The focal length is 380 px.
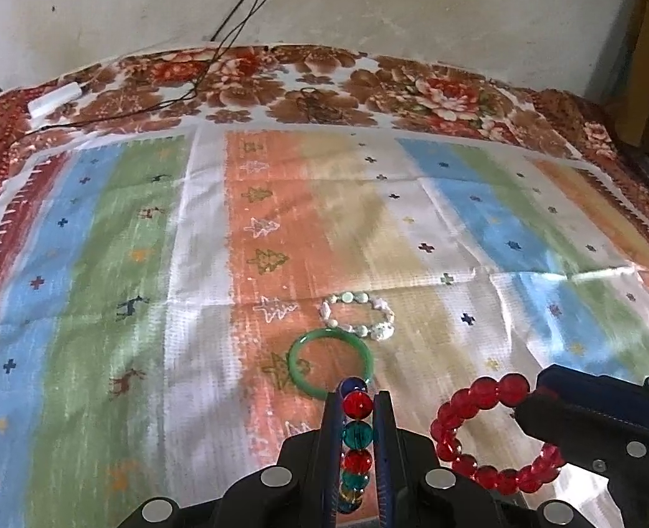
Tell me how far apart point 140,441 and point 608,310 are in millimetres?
558

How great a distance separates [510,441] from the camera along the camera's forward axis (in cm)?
26.7

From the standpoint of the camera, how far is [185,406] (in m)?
0.268

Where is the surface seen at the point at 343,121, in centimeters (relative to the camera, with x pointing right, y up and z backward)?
(3.4, 29.1, -74.0)

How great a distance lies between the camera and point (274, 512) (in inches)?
2.55

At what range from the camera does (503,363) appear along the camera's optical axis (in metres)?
0.334

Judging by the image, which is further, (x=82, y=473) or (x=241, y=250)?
(x=241, y=250)

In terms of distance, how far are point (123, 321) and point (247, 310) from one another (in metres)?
0.121

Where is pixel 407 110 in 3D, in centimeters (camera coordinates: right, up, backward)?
(18.4, 36.2, -83.0)

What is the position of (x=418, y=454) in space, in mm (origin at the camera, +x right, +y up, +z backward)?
(22, -45, -81)

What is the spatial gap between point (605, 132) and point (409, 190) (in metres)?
0.892

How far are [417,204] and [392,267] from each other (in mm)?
154

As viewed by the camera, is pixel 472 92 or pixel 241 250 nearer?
pixel 241 250

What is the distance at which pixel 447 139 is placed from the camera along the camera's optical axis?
2.493 feet

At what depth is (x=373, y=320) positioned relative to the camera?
36.0 centimetres

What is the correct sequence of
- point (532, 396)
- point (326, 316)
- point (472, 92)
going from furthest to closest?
point (472, 92), point (326, 316), point (532, 396)

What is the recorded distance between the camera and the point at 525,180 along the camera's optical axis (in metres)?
0.680

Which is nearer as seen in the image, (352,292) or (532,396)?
(532,396)

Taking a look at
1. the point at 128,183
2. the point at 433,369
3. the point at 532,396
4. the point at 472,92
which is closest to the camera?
the point at 532,396

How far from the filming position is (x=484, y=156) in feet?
2.395

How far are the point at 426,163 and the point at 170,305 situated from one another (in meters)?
0.490

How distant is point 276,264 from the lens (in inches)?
15.93

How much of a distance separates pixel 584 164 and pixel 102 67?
51.70 inches
